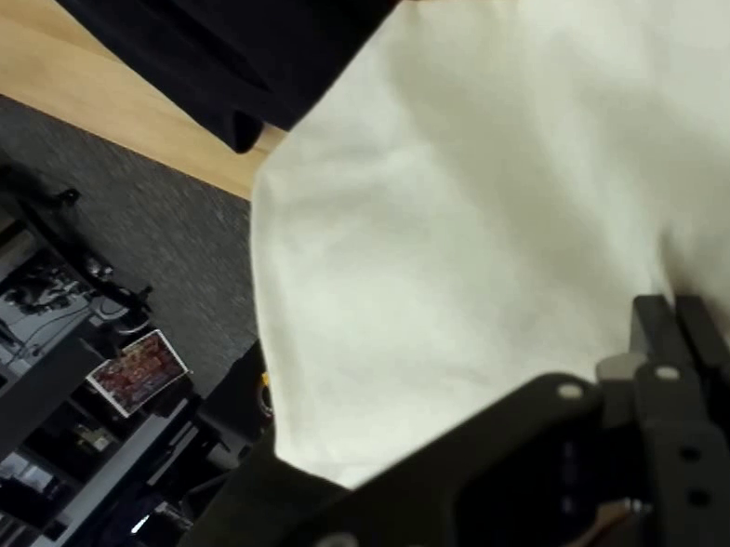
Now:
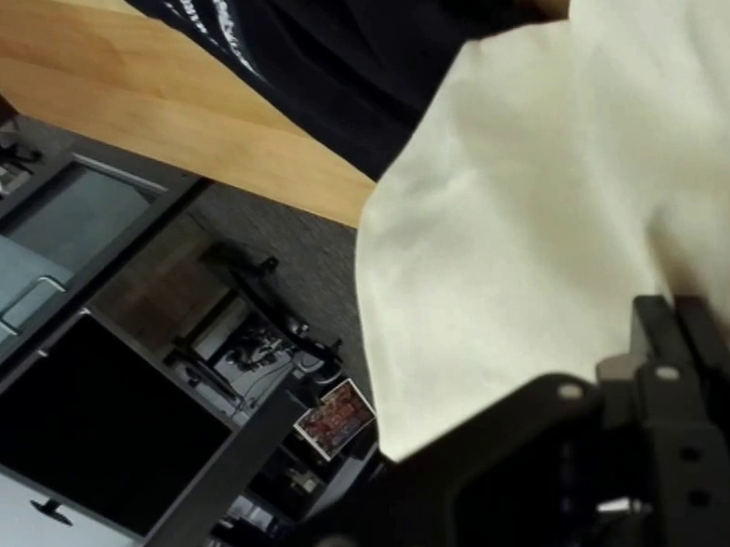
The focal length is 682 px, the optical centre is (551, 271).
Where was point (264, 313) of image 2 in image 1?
[58, 251]
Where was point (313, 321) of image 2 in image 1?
[119, 264]
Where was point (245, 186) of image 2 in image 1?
[40, 106]
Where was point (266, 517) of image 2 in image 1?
[44, 477]
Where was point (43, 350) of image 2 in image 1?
out of view
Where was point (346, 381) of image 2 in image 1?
[154, 332]
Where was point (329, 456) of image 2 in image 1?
[127, 412]
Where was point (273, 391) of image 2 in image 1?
[64, 338]
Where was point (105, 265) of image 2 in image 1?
out of view
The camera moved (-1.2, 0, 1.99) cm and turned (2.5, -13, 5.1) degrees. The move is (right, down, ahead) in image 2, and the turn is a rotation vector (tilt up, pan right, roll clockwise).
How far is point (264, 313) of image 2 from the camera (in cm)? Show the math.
In image 1: (58, 251)
Lens distortion: small
Corrected for the turn = (58, 251) rotated by (-2.5, 13, -5.1) degrees = (264, 314)
Parallax in y = 314 − 313 = 1 px, too small to triangulate
Depth by eye ≈ 480.4 cm
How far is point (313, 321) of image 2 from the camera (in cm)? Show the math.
In image 1: (119, 264)
Lens distortion: small
Corrected for the turn = (119, 264) rotated by (-2.5, 13, -5.1) degrees = (313, 321)
Parallax in x = 313 − 313 = 0 px, too small to triangulate
Depth by eye ≈ 484.5 cm
